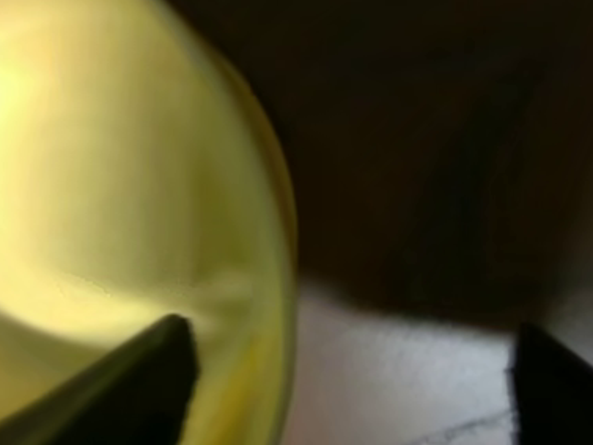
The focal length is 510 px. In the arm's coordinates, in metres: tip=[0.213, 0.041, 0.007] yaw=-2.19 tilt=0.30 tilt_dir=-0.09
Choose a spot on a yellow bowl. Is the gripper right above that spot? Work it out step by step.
Yellow bowl: at (69, 192)
Going straight down, the gripper lands at: (360, 312)
Offset right in the picture ≈ -0.073 m
Offset up in the picture ≈ 0.024 m
Picture right, in the arm's axes = (cos(yaw), sin(yaw)) = (cos(-2.19), sin(-2.19)) = (-0.580, -0.814)
Picture up, in the arm's axes = (-sin(yaw), cos(yaw)) = (0.814, -0.580)
Move = offset right × picture right + offset up × picture up = -0.073 × (-0.580, -0.814) + 0.024 × (0.814, -0.580) = (0.062, 0.046) m
Target = tip + move = (0.213, 0.041) + (0.062, 0.046) = (0.275, 0.087) m
Length of the move = √(0.062² + 0.046²) = 0.077 m
Lined up (within 0.02 m)? 0.077 ≥ 0.02, so no
